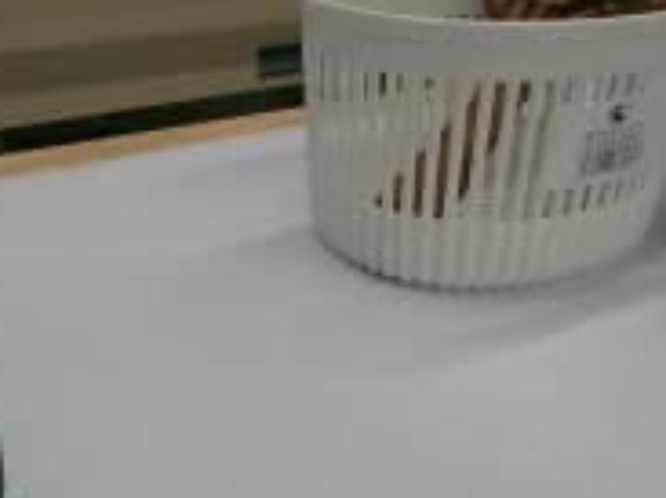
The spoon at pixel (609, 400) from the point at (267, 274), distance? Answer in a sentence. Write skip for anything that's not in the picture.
skip

quick q: the point at (56, 325) under 20 in from the cam? Return a boolean.
true

Guess how far the point at (60, 412) is from the lens. Tell me briefly.
9.3 in, roughly.

At which pixel can you see the basket, and how far away, in inches? Write skip for anything that's not in the picture.
(500, 143), 10.8 in

